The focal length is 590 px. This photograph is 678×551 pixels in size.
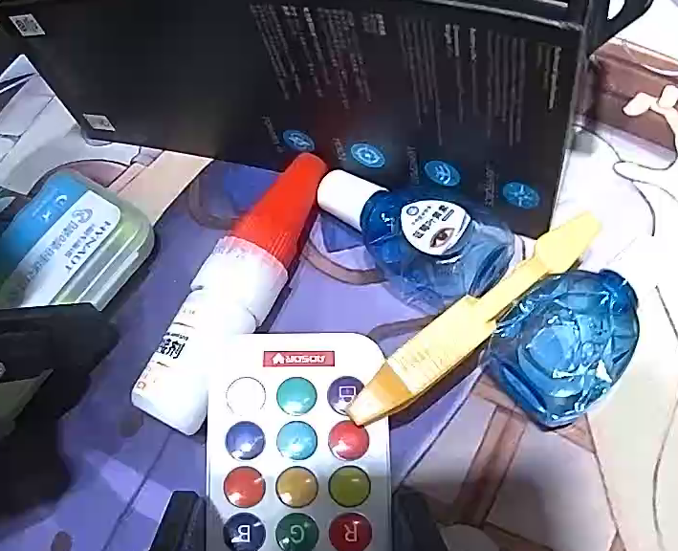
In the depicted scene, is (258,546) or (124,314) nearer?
(258,546)

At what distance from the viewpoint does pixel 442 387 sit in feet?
0.471

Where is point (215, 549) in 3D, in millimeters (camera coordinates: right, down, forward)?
(-25, 56, 109)

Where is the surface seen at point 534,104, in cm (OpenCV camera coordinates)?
(4.2, -3.7, 11.7)

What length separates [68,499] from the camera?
145 mm

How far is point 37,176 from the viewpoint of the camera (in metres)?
0.215

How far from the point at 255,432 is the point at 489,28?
0.096m

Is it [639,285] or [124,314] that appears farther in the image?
[124,314]

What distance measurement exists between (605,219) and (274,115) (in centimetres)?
9.9

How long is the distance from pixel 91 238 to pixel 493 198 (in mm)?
115

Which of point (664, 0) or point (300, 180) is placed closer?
point (300, 180)

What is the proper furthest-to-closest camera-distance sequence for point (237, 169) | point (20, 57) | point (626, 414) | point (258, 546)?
point (20, 57) → point (237, 169) → point (626, 414) → point (258, 546)

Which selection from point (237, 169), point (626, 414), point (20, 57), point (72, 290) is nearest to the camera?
point (626, 414)

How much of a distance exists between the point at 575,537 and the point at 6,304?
0.171m

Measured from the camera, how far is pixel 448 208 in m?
0.145

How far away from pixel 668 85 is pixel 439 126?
0.363 ft

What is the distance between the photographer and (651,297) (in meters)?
0.145

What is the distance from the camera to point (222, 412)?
0.400ft

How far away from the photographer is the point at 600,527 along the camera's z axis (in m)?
0.119

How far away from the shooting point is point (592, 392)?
4.92 inches

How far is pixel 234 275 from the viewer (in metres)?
0.151

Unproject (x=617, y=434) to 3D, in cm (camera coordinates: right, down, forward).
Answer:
(6.9, 3.7, 12.9)

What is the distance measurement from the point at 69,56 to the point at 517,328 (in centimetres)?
15.8
